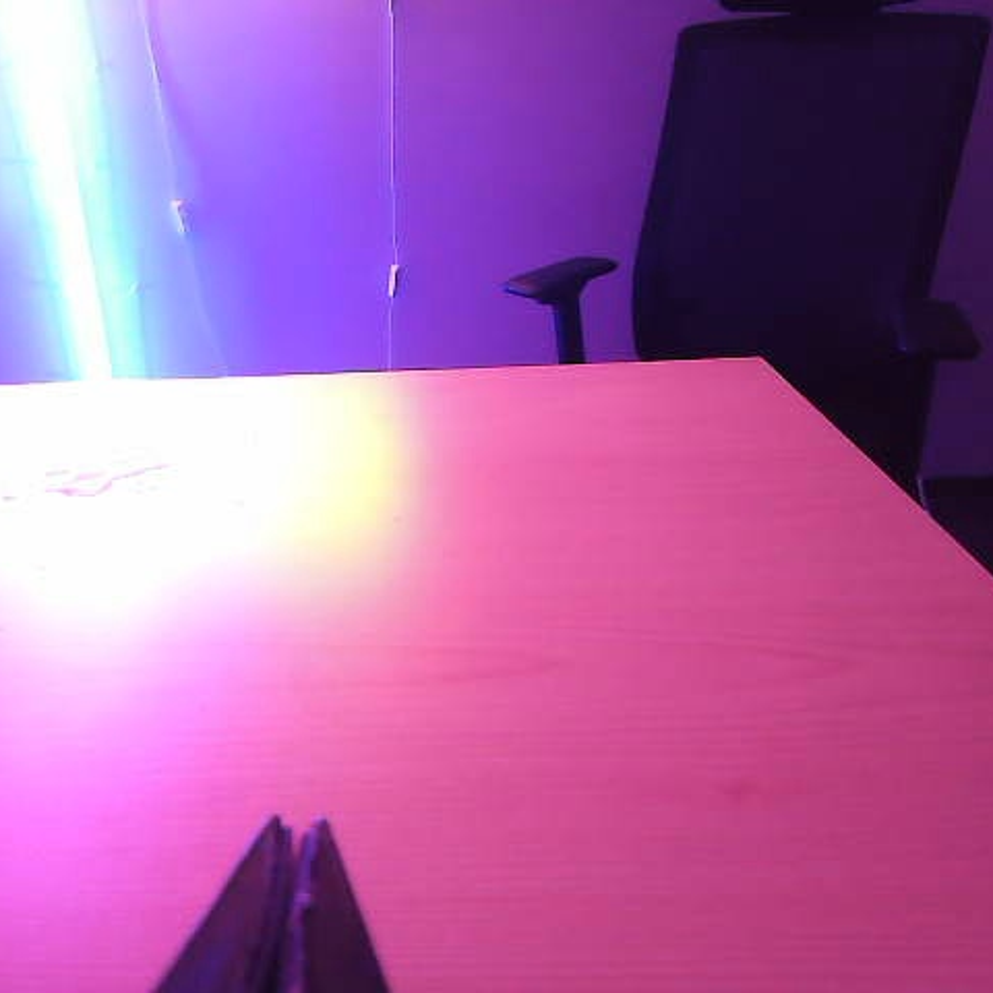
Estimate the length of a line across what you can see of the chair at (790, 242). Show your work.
Actual size ≈ 45.2 cm
Edge pixels: (639, 237), (937, 247)
Size in the image = √((937 − 639)² + (247 − 237)²) = 298 px
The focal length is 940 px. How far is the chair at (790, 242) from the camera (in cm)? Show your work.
Distance = focal length × actual size ÷ size in the image = 940 × 45.2 ÷ 298 = 142.6 cm
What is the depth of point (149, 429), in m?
0.638
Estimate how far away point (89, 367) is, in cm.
194.4
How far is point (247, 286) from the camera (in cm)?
186.4
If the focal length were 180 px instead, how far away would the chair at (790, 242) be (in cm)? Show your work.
Distance = focal length × actual size ÷ size in the image = 180 × 45.2 ÷ 298 = 27.3 cm
